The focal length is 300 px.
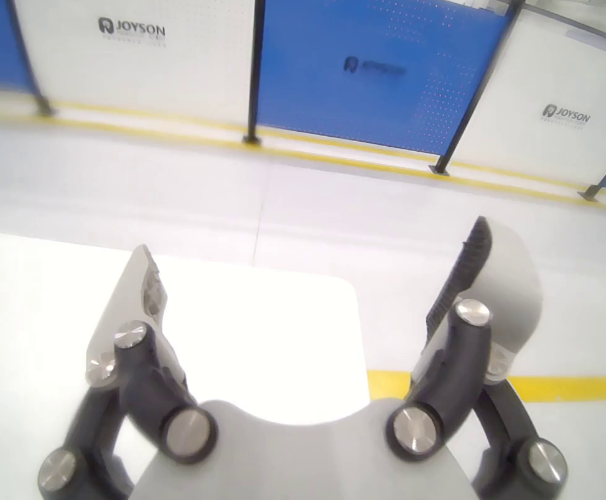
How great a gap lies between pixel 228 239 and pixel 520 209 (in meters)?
1.98

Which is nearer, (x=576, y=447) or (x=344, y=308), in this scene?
(x=344, y=308)

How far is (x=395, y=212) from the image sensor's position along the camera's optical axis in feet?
5.75

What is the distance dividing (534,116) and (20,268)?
2814 mm

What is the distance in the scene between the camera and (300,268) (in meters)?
1.34

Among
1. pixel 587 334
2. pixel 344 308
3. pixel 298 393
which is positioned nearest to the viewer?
pixel 298 393

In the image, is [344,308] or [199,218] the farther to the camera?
[199,218]

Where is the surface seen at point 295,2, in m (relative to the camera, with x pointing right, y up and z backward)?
(-0.046, 1.412, -1.586)

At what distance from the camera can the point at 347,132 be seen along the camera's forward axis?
2121mm

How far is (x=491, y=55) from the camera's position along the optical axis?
174.2 cm

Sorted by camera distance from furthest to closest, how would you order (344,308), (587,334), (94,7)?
(94,7)
(587,334)
(344,308)

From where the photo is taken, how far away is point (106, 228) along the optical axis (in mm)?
1366

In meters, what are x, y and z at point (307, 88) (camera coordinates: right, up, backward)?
(0.025, 1.068, -1.915)

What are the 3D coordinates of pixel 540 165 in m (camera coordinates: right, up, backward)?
(1.951, 0.684, -2.297)

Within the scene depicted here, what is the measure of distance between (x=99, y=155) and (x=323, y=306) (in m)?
1.90

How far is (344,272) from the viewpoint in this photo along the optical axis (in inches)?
53.62

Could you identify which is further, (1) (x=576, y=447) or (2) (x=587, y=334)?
(2) (x=587, y=334)

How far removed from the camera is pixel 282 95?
6.387 feet

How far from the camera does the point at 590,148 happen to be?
2172 mm

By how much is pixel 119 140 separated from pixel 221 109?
687mm

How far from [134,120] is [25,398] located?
221.2 centimetres

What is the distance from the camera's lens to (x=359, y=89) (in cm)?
190.9

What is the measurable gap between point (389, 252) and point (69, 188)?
5.480ft
